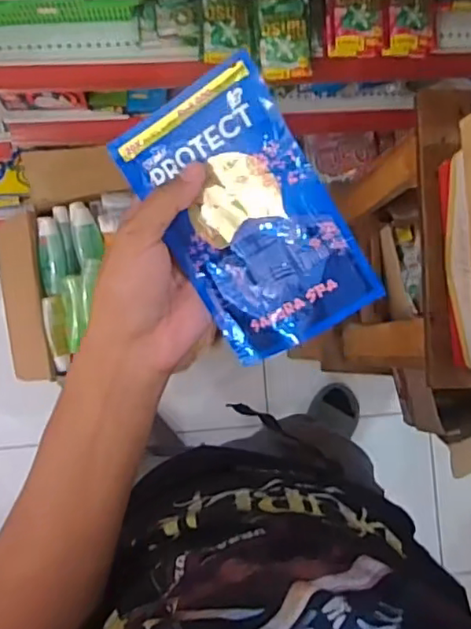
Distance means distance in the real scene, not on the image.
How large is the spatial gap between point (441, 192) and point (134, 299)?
49.3 cm

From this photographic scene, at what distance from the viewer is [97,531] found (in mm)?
371

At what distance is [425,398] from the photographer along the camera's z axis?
0.952 meters

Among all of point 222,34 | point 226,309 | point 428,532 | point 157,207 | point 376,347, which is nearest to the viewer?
point 157,207

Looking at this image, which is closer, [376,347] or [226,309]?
[226,309]

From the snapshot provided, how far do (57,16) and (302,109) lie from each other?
43.9cm

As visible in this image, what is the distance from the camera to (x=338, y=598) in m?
0.309

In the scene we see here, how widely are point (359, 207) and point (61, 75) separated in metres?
0.490

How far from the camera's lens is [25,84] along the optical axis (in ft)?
2.851

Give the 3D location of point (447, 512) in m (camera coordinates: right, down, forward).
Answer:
(0.524, 0.490, 1.503)

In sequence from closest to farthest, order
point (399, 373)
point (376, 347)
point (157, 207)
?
point (157, 207) < point (376, 347) < point (399, 373)

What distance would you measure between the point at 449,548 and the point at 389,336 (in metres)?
0.875

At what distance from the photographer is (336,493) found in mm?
457

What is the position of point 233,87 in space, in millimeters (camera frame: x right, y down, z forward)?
(-1, -125, 334)

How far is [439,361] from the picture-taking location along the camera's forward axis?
683mm

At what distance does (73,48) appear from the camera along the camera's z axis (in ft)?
2.630

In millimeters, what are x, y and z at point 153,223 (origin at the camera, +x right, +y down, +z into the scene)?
(-45, -50, 330)

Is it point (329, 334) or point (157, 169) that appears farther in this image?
point (329, 334)

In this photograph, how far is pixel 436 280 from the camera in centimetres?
69.3

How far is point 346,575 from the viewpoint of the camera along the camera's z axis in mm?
344

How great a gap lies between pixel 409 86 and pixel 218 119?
2.597 ft

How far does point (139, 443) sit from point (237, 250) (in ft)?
0.432

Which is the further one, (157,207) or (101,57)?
(101,57)
